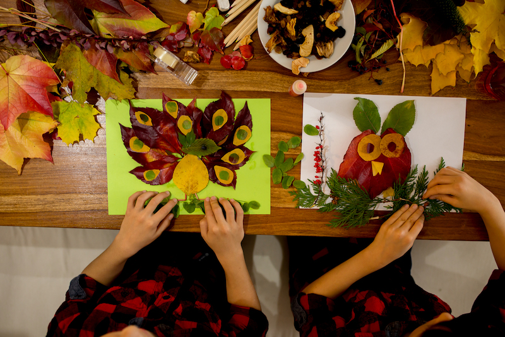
Prompt: How about the green construction paper, does it exceed 10 cm across?
(a) No
(b) Yes
Response: (b) Yes

Prompt: From this vantage point, how far off is the dried mushroom at (x=307, y=41)?
(a) 25.1 cm
(b) 51.7 cm
(c) 12.2 cm
(d) 5.9 cm
Response: (b) 51.7 cm

Prompt: Give the true size of the green maple leaf at (x=91, y=77) along its longest axis.
(a) 53.8 cm
(b) 104.1 cm
(c) 27.8 cm
(d) 14.4 cm
Response: (d) 14.4 cm

Prompt: Looking at this picture, how long is the white paper sheet?
(a) 29.9 cm
(b) 19.5 cm
(c) 12.8 cm
Response: (a) 29.9 cm

